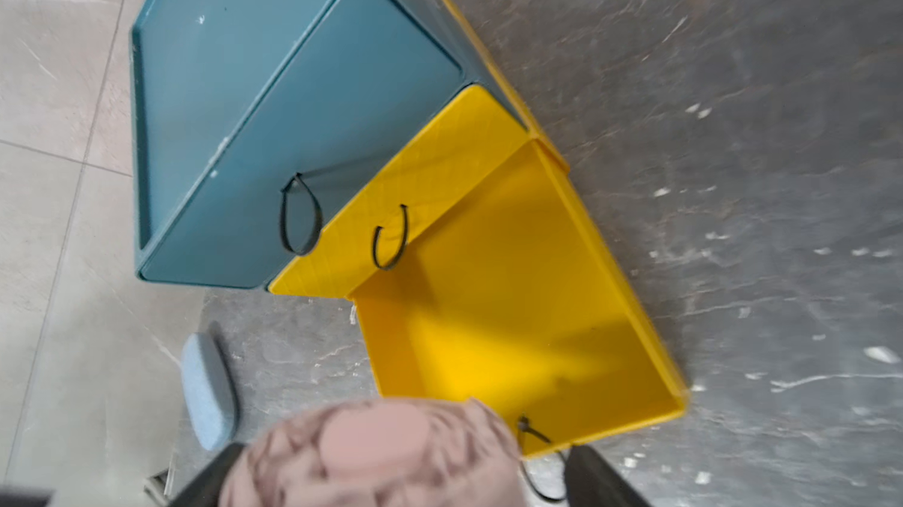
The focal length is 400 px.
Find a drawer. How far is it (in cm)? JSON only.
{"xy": [473, 134], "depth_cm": 22.2}
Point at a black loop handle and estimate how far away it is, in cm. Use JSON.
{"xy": [297, 179], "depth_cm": 19.7}
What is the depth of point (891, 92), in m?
0.208
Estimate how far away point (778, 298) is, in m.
0.221
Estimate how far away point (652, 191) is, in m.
0.268
